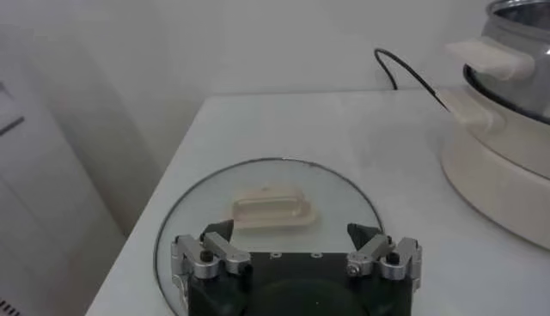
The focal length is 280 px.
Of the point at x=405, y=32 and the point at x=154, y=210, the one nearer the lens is the point at x=154, y=210.
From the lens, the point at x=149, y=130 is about 735 millimeters away.
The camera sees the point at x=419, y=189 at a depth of 406 millimeters.
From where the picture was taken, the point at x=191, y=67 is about 640 millimeters away.
